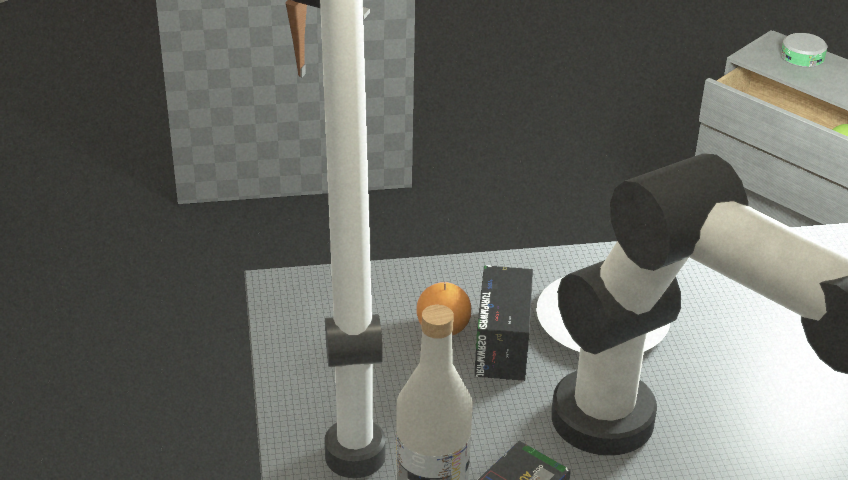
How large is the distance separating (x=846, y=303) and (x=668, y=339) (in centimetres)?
47.9

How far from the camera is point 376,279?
5.955 ft

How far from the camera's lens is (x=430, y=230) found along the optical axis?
309.7cm

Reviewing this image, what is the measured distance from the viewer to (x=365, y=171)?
1359mm

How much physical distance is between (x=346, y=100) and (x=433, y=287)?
0.442m

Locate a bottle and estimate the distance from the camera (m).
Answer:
(434, 409), 1.322 m

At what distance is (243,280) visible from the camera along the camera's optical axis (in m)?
2.937

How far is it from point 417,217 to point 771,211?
2.732ft

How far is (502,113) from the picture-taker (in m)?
3.513

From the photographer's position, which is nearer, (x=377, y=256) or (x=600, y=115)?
(x=377, y=256)

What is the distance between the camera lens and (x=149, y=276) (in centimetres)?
294.1

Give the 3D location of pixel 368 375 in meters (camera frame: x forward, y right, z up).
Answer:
(1.459, -0.060, -0.145)

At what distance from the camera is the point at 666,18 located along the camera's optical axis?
395.8cm

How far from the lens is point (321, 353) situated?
1.694 m

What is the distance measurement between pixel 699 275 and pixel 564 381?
328 mm

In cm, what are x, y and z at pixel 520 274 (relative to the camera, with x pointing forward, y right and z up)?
(170.4, 12.1, -4.3)

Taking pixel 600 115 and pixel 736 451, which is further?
pixel 600 115

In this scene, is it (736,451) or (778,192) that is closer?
(736,451)
